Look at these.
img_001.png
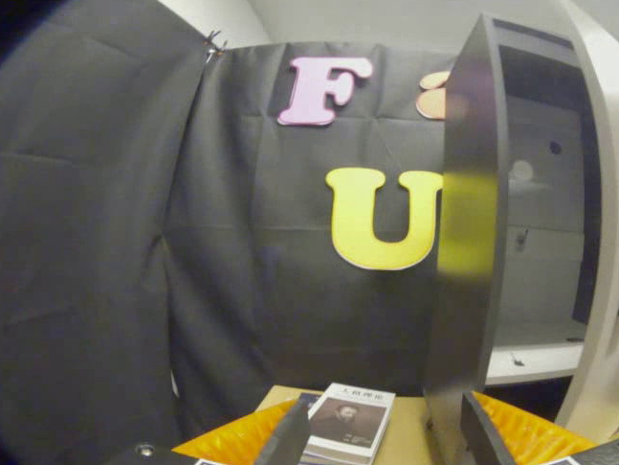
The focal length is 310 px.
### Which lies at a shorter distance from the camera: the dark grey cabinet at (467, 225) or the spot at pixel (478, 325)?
the spot at pixel (478, 325)

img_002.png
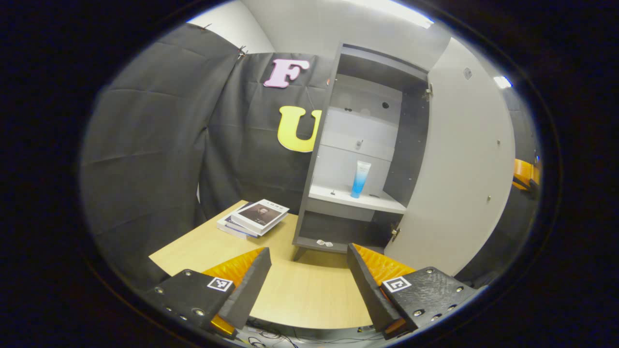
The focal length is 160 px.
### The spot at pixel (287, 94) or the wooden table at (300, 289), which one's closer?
the wooden table at (300, 289)

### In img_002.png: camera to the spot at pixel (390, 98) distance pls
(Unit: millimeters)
761 mm

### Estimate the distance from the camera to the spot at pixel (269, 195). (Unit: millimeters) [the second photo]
1225 mm

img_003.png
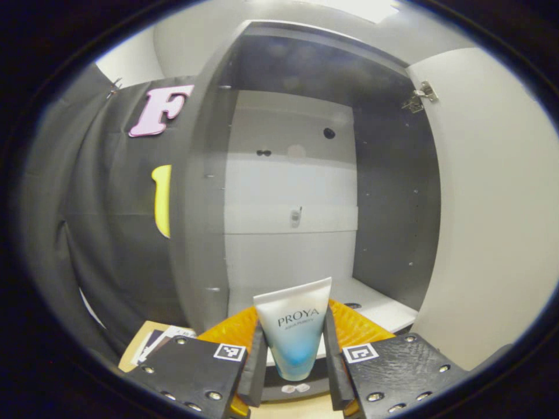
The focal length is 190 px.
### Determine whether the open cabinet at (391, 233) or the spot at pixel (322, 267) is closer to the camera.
the open cabinet at (391, 233)

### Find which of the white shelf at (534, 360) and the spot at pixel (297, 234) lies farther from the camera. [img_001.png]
the spot at pixel (297, 234)

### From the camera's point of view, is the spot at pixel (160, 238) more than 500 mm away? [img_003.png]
yes

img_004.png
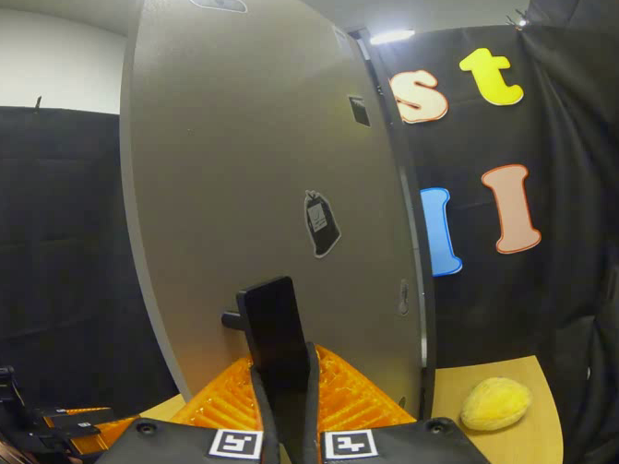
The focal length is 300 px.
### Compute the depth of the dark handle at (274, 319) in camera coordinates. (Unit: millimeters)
128 mm

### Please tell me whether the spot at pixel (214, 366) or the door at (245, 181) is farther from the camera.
the door at (245, 181)

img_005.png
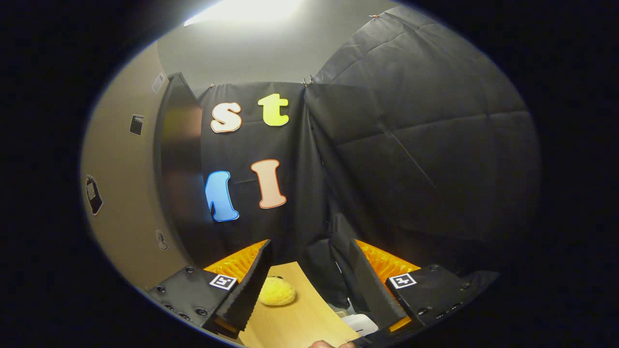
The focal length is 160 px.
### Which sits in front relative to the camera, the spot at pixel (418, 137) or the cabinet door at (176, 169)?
the cabinet door at (176, 169)

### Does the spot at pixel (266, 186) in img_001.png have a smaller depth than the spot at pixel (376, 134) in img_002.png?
no

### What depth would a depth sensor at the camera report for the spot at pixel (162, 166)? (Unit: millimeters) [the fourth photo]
118 mm

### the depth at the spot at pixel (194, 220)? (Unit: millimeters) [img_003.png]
211 mm

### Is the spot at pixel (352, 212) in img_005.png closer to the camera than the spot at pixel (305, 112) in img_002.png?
yes

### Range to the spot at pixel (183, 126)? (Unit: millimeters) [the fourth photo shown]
129 mm

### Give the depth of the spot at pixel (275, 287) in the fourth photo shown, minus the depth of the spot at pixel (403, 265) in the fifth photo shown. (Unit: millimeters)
52 mm

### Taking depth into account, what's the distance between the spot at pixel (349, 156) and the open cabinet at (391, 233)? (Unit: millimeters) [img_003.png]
330 mm

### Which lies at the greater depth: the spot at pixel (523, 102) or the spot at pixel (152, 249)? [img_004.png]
the spot at pixel (523, 102)

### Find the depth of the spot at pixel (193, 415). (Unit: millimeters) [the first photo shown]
1042 mm

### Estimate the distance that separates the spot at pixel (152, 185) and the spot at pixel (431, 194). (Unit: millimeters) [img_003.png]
993 mm

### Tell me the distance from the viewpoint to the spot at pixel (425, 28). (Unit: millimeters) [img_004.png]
870 mm

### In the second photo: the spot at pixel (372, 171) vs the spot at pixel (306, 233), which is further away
the spot at pixel (372, 171)

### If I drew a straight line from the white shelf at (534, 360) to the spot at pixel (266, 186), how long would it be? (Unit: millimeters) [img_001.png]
1015 mm

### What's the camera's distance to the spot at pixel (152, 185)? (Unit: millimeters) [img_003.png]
697 mm

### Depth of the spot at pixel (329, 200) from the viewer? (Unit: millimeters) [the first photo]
1061 mm

